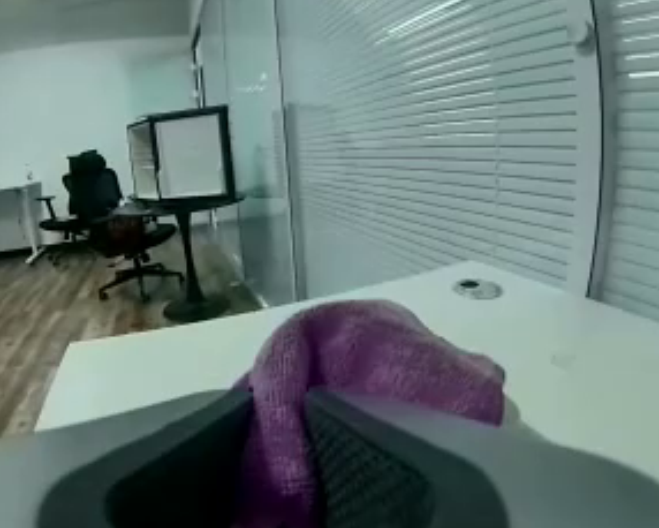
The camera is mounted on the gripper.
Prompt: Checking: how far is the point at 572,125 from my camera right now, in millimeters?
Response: 396 millimeters

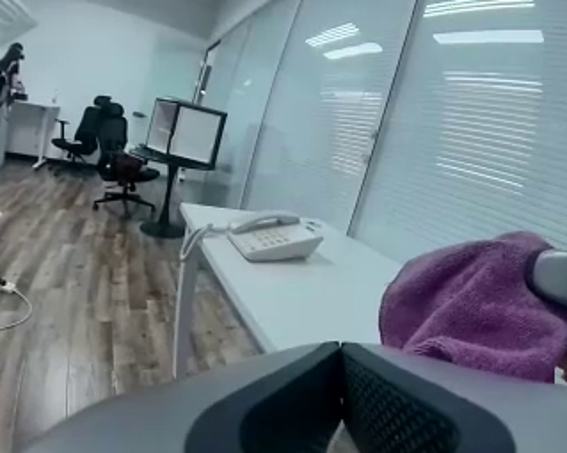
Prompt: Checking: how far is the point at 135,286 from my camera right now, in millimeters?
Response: 1695 millimeters

